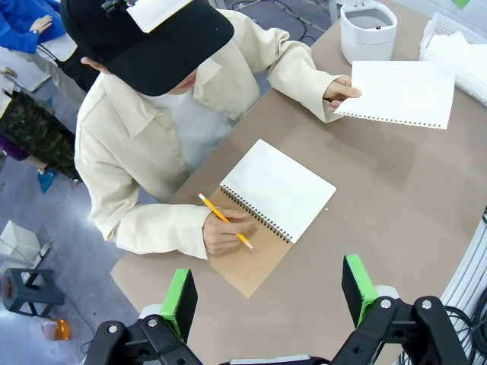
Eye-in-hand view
Planning a pinch grasp: is the white page at (288,194) narrower than the 50 mm finger gap?
Answer:
No.
Along whichever side is longest, how long is the white page at (288,194)? Use mm. Digits only.
Answer:
204
